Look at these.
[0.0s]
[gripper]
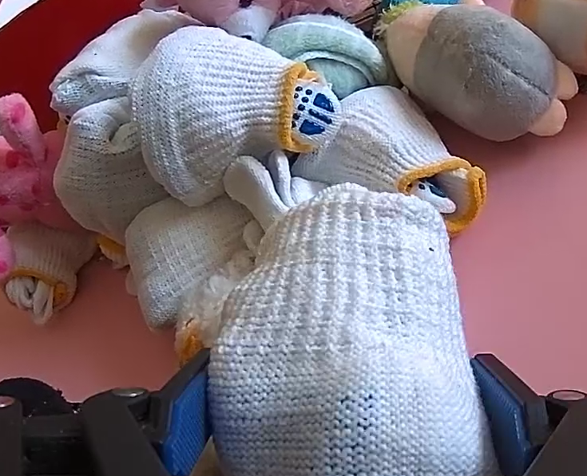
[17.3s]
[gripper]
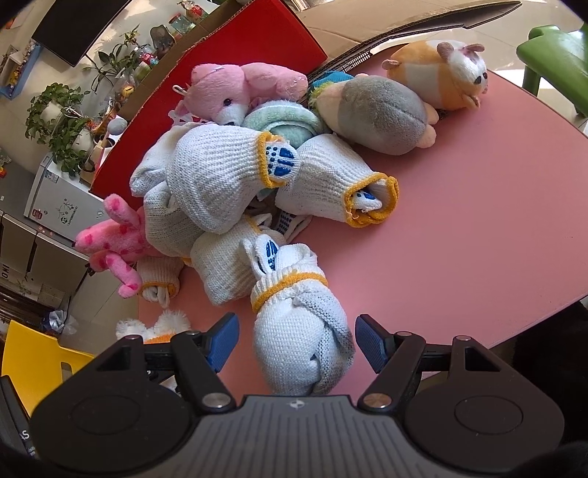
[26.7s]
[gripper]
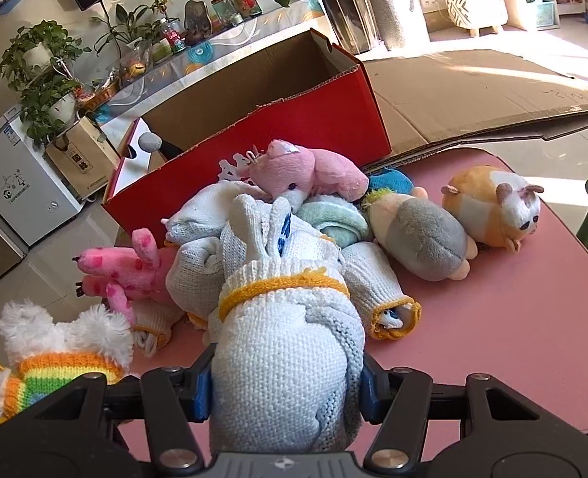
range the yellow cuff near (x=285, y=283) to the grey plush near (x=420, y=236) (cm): 17.4
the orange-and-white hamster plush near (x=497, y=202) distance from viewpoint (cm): 26.8
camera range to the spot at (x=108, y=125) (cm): 155.0
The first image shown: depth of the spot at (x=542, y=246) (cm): 24.9
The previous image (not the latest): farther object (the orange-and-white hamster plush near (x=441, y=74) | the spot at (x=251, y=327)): spot at (x=251, y=327)
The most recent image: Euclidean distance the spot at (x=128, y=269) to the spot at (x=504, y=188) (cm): 34.6
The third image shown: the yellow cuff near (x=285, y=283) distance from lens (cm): 12.2
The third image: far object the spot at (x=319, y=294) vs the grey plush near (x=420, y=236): grey plush near (x=420, y=236)
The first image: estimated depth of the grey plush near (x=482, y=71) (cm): 24.3
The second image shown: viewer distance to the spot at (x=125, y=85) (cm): 113.1
